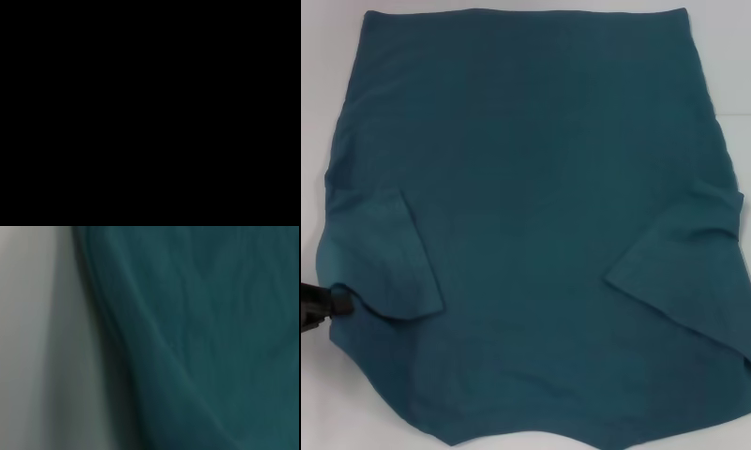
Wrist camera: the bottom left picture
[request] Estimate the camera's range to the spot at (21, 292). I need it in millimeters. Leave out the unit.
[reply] 212
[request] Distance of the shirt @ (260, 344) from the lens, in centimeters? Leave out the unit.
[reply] 36.5
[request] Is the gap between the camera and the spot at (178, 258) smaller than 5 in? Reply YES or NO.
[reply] NO
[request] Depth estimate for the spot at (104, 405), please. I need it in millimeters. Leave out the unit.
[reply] 231
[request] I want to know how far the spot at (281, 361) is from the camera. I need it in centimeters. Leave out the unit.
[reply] 38.6
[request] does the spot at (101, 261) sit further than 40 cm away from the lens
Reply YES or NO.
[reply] NO
